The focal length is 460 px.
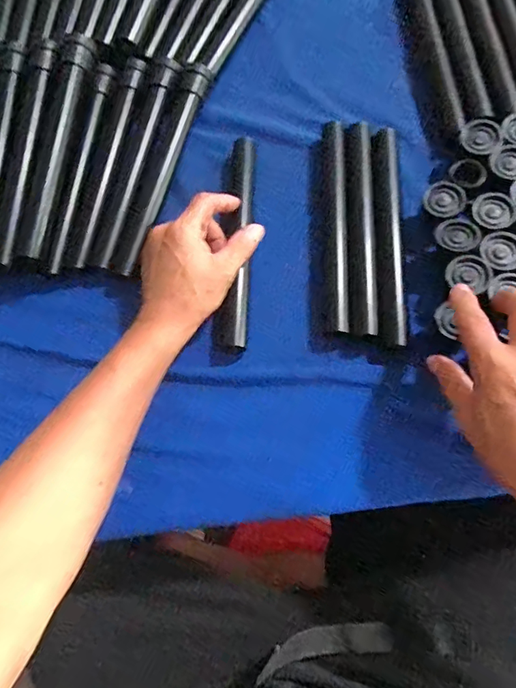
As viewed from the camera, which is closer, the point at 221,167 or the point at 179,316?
the point at 179,316

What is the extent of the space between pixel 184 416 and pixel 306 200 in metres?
0.24

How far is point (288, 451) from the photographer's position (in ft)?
1.32

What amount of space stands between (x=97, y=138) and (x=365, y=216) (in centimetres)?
29.3

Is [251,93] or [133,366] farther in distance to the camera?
[251,93]

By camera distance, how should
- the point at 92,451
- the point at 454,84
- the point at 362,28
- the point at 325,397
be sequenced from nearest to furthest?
the point at 92,451, the point at 325,397, the point at 454,84, the point at 362,28

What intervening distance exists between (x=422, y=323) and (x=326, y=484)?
0.16 meters

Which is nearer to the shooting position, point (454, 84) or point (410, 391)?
point (410, 391)

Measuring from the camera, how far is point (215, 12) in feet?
1.73

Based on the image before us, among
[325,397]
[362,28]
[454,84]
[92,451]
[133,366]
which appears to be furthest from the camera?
[362,28]

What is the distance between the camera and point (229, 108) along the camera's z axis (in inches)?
19.26

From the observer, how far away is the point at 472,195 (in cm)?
41.3

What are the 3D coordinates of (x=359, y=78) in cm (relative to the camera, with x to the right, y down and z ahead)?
(10.7, -28.1, 49.8)

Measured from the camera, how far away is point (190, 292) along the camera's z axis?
1.265ft

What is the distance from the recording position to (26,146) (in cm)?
46.5

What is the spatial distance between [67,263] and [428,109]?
0.39 metres

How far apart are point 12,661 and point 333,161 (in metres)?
0.46

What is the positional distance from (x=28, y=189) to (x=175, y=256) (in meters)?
0.19

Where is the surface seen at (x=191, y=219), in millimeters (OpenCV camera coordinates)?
(-56, -104, 390)

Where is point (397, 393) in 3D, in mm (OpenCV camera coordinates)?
(118, 42, 396)

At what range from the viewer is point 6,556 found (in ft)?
0.90

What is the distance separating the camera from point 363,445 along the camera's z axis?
39.6 centimetres

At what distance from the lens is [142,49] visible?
1.694 feet
